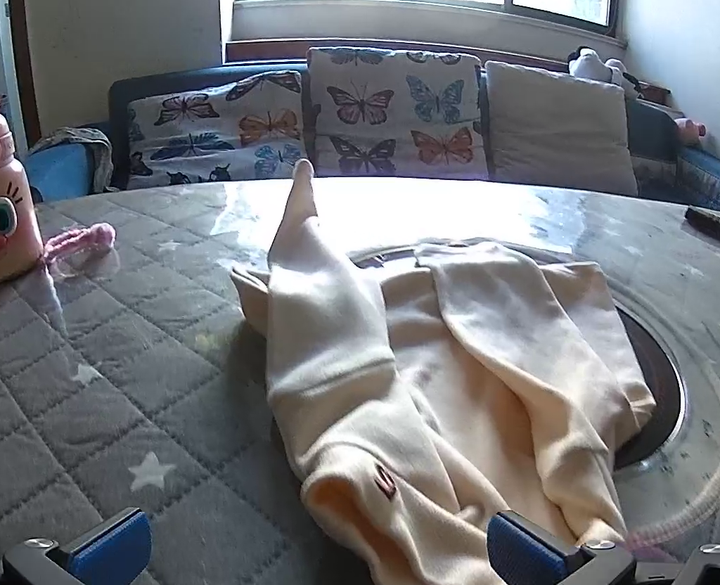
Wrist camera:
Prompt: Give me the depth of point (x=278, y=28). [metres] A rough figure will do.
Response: About 2.30 metres from the camera.

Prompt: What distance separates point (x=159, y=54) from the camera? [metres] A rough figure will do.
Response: The depth is 1.77 metres.

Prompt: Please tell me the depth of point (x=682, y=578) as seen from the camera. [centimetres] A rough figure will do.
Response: Roughly 7 centimetres.

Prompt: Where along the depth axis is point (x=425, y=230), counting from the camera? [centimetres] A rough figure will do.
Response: 50 centimetres from the camera.

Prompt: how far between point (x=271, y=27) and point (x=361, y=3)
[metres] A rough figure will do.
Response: The distance is about 0.45 metres.

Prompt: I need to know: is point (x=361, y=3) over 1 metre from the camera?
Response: Yes

